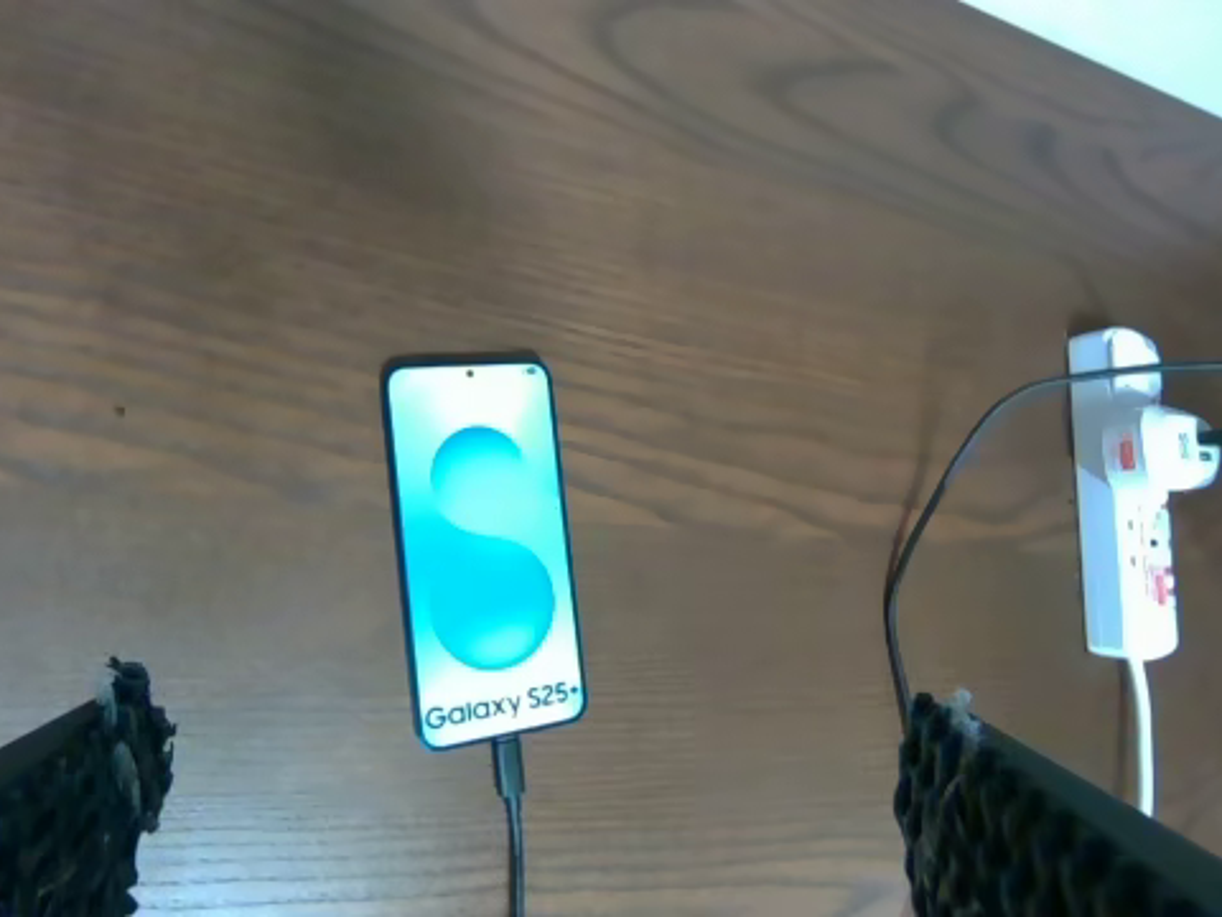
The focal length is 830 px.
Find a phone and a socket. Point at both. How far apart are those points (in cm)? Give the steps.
Phone: pixel (472, 444), depth ≈ 34.7 cm
Socket: pixel (1123, 518), depth ≈ 49.9 cm
Difference in the image plane ≈ 38.7 cm
Depth difference = 49.9 − 34.7 = 15.2 cm
Straight-line distance = √(difference in the image plane² + depth difference²) = √(38.7² + 15.2²) = 41.6 cm
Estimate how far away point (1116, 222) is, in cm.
57.0
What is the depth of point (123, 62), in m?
0.317
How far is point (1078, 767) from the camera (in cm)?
49.4
